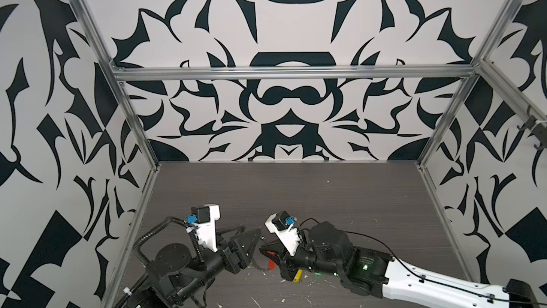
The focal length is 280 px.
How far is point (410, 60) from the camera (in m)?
0.941
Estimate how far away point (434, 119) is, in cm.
111.8
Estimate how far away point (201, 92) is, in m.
1.022
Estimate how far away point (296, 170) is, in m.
1.222
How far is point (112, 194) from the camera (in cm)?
98.7
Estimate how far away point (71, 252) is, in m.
0.777
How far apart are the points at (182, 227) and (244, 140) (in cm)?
71.7
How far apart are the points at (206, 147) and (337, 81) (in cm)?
58.8
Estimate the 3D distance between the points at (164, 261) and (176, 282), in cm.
4.1
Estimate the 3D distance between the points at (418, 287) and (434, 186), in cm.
86.6
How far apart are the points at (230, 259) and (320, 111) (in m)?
0.744
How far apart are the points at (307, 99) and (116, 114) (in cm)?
68.3
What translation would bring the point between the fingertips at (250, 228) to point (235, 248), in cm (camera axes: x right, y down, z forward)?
-2.4, 3.3, -6.3
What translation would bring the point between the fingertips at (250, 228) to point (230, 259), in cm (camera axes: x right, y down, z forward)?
-3.1, 4.9, -8.9
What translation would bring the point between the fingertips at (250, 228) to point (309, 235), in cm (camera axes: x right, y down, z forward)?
12.0, 0.1, -10.3
